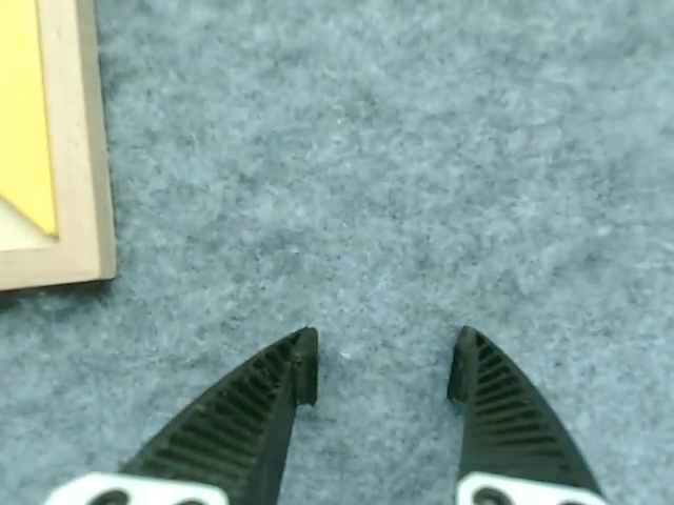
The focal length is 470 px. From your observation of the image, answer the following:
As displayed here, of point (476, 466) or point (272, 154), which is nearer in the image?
point (476, 466)

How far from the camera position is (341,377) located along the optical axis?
0.404ft

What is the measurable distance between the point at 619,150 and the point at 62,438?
0.162 m

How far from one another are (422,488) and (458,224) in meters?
0.068

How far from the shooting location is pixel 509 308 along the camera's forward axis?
0.122 metres

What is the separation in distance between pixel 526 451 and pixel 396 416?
1.79 inches

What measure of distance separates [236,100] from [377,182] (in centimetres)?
4.2

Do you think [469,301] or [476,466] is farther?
[469,301]

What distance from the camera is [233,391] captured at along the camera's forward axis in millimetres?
96

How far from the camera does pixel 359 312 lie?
0.123 meters

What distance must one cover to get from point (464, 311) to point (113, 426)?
96 mm

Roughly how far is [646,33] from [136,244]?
0.142 m

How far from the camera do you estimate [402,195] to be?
0.402 ft

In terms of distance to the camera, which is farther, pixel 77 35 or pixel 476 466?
pixel 77 35

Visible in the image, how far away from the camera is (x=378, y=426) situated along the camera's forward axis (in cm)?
12.3

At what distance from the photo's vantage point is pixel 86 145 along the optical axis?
4.56 inches

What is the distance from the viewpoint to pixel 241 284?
12.4 cm

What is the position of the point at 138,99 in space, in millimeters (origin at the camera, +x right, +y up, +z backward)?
(-55, 40, -124)

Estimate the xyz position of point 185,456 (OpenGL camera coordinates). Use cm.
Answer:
(-2.8, -3.4, -8.1)

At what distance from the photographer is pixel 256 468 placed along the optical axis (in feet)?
0.262

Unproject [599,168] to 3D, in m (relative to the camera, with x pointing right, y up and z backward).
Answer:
(0.063, 0.021, -0.121)
